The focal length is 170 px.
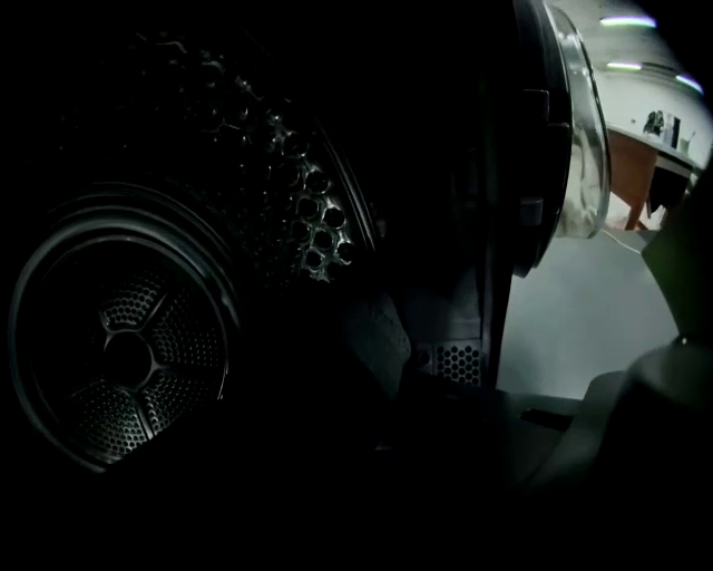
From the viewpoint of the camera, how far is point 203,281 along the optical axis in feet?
0.874

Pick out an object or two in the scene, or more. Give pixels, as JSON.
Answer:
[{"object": "perforated drum wall", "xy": [300, 212]}]
